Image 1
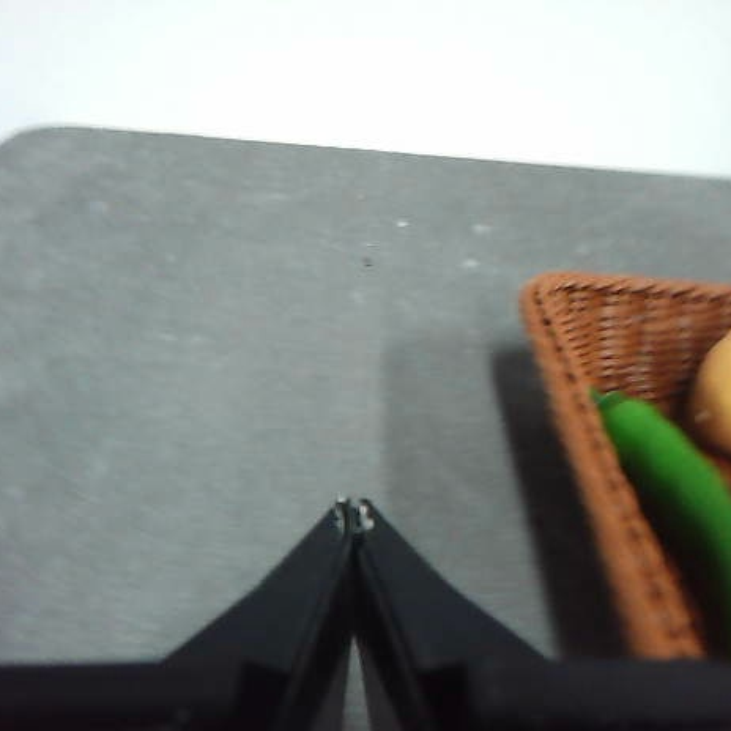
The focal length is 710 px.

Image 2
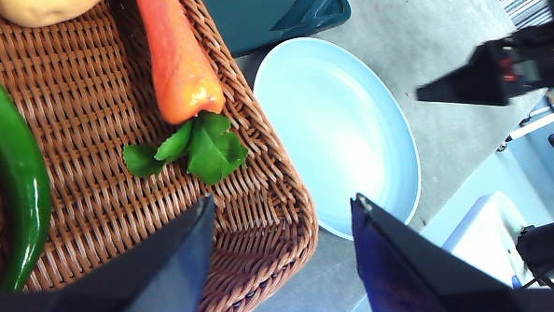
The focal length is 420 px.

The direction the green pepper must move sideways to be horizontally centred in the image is right.
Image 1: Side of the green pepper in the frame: right.
